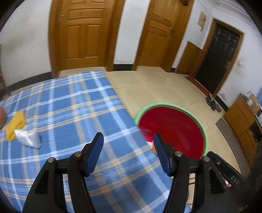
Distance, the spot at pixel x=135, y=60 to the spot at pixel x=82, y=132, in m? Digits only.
1.635
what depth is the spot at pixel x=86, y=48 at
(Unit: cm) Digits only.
127.2
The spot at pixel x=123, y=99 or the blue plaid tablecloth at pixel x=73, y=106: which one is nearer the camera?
blue plaid tablecloth at pixel x=73, y=106
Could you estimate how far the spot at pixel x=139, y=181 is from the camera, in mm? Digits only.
138
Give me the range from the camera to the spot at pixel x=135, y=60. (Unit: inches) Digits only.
61.4
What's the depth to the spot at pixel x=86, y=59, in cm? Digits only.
138.7
